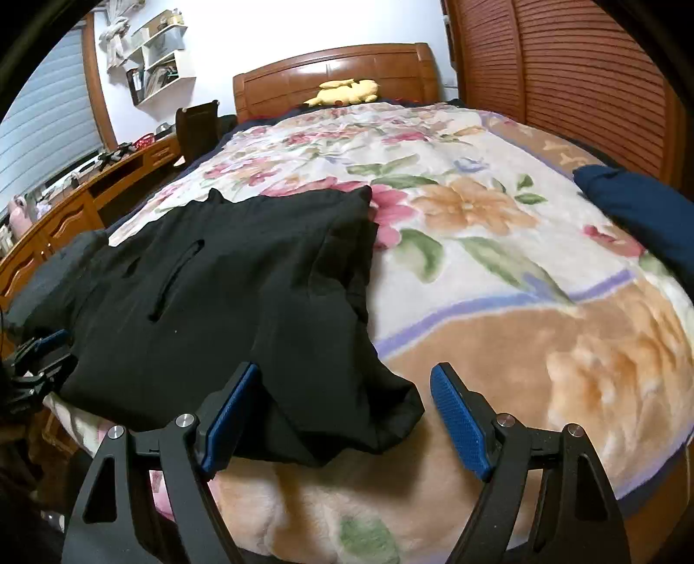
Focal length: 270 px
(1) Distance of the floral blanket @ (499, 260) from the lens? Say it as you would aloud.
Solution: nine inches
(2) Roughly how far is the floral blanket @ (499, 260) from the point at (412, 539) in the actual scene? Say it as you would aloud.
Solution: nine inches
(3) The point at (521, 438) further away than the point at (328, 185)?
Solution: no
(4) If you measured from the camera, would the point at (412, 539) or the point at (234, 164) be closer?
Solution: the point at (412, 539)
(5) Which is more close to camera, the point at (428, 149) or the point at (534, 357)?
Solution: the point at (534, 357)
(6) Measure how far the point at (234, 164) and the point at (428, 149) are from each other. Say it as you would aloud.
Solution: twenty-six inches
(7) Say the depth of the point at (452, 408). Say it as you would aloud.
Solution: four inches
